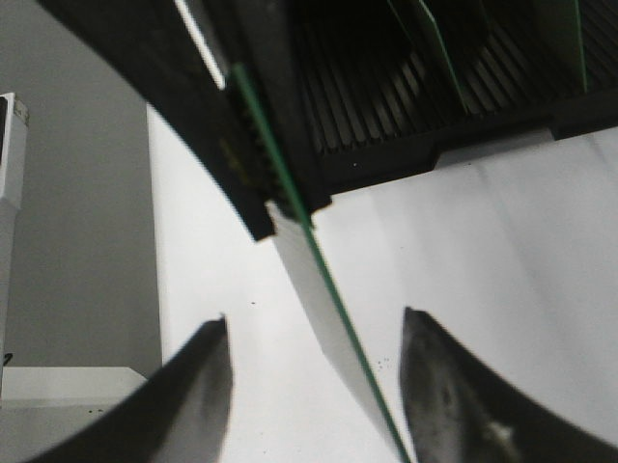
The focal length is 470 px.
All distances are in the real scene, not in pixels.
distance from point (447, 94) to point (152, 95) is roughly 27.1 cm
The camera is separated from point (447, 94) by 31.6 cm.
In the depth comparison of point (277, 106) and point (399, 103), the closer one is point (277, 106).
